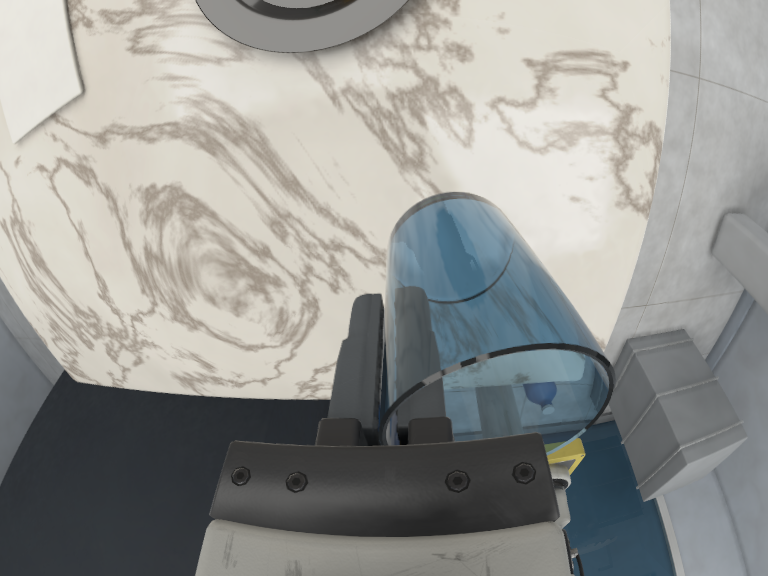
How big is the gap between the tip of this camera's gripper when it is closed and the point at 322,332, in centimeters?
35.6

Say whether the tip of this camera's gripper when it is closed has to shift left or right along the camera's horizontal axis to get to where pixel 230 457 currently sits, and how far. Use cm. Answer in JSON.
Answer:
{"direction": "left", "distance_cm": 3.7}

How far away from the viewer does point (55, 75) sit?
0.231 m

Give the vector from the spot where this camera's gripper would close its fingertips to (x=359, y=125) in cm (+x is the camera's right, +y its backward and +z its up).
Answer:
(-2.6, -17.5, 16.1)

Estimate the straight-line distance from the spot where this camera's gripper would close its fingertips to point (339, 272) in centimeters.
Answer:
28.6

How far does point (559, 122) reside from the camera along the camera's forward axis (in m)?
0.288

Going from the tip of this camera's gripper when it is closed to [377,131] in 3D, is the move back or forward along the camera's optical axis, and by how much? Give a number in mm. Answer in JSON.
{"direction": "forward", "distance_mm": 178}

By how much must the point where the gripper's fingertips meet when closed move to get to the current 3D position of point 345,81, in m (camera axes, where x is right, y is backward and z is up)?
(-0.038, -0.149, 0.196)

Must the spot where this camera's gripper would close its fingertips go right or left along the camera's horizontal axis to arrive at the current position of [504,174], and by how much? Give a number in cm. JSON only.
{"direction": "right", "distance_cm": 11.9}

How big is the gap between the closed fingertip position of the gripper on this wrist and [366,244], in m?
0.262

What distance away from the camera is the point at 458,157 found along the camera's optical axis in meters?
0.320

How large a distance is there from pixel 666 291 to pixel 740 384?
45.07 inches

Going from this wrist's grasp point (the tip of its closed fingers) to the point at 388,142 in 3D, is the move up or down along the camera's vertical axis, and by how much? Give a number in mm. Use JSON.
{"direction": "up", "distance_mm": 147}

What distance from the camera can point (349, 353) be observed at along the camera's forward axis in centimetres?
10.2

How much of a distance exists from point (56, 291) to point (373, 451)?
72.8 centimetres

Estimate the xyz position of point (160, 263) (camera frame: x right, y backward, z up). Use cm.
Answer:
(-30.5, -40.9, 3.3)

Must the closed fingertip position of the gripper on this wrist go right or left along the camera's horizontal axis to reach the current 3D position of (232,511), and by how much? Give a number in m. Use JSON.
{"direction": "left", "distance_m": 0.034}

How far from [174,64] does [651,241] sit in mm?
1811

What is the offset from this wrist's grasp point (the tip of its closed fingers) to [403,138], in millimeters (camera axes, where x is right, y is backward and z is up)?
(15, -181, 150)

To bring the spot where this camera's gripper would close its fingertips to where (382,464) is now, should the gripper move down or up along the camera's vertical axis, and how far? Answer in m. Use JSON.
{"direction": "down", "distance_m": 0.027}
